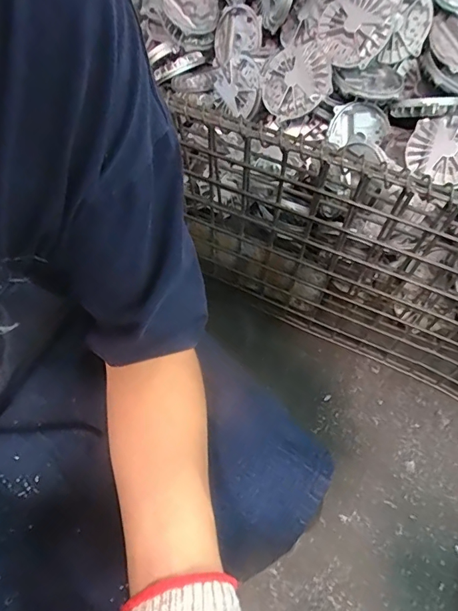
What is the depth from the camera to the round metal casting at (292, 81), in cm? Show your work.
Opposite edges: (292, 45), (292, 120)
Real span parallel to the image plane ≈ 11.8 cm
Span in the image = 120 - 45 = 75 px
Focal length ≈ 440 px
Distance from the camera = focal length · real span / span in the image = 440 · 11.8 / 75 = 69.2 cm
